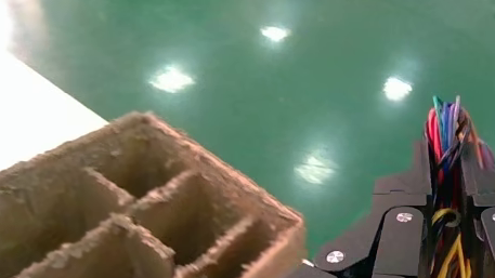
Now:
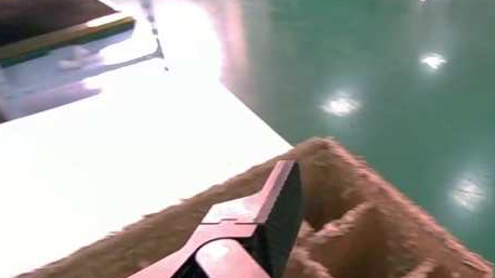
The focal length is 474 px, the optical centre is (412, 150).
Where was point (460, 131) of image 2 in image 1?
[301, 105]
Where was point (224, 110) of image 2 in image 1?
[25, 85]
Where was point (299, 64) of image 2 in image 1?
[119, 33]
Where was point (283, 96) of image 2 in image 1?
[100, 69]
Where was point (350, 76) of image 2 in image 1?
[179, 48]
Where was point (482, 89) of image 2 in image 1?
[322, 63]
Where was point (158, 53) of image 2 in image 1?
out of view
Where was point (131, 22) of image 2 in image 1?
out of view
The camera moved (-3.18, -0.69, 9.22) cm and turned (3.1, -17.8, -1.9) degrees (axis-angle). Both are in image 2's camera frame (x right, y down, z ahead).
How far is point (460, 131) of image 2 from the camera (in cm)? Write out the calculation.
Match in image 1: (301, 105)
Lens distortion: small
With the camera's turn undone = (301, 105) rotated by (-3.1, 17.8, 1.9) degrees = (452, 131)
Parallax in x = 452 − 460 = -8 px, too small to triangulate
Depth by eye ≈ 212.5 cm
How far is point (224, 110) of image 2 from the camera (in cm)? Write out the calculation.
Match in image 1: (25, 85)
Lens distortion: too large to triangulate
Depth by eye ≈ 101.9 cm
